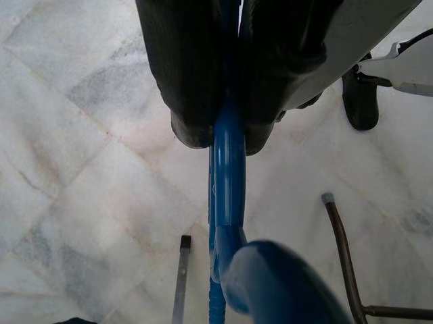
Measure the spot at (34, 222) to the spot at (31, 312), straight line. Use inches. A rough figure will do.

8

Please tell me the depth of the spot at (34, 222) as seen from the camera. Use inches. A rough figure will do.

24

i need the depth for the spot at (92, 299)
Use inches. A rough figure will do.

24

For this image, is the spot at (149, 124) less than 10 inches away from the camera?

No.

